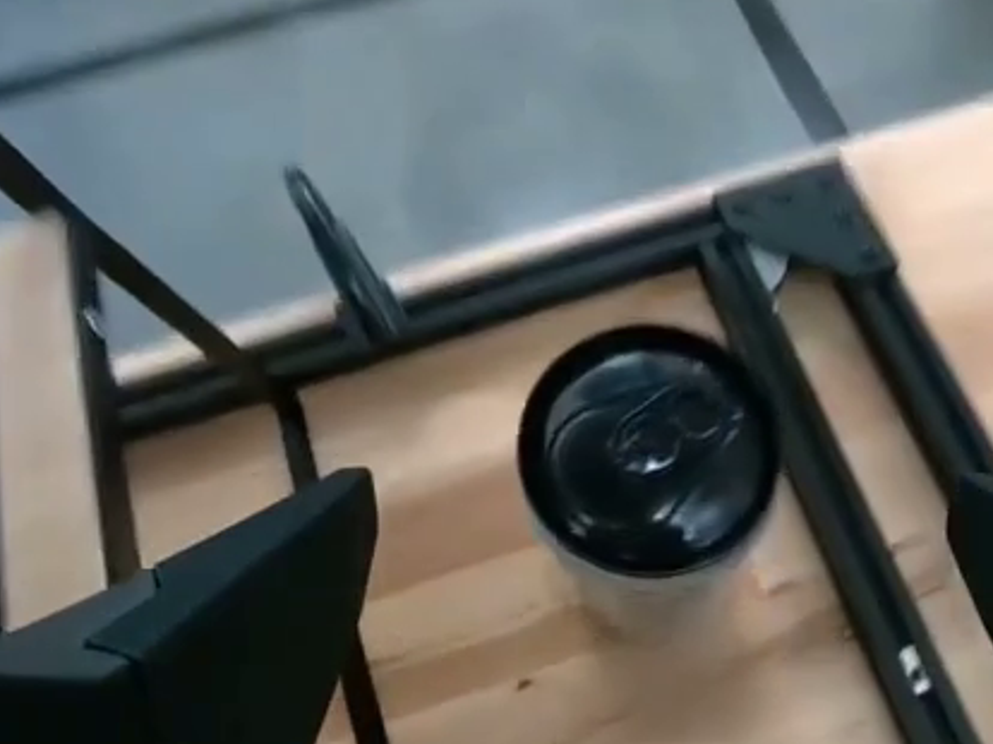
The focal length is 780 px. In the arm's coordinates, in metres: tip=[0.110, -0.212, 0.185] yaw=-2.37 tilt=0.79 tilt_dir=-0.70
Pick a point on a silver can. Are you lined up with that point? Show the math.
Silver can: pixel (648, 452)
Going straight down, the gripper lands at: (684, 562)
Gap right in the picture ~ -0.007 m
Gap up in the picture ~ 0.023 m
Picture right, in the arm's axes = (cos(yaw), sin(yaw)) = (cos(-2.37), sin(-2.37)) = (-0.717, -0.697)
Picture up, in the arm's axes = (-sin(yaw), cos(yaw)) = (0.697, -0.717)
Move = gap right * picture right + gap up * picture up = -0.007 * (-0.717, -0.697) + 0.023 * (0.697, -0.717) = (0.021, -0.012) m
Target = tip + move = (0.110, -0.212) + (0.021, -0.012) = (0.131, -0.224) m
Length of the move = sqrt(0.021**2 + (-0.012)**2) = 0.024 m
Lined up (within 0.02 m)? 0.024 >= 0.02, so no
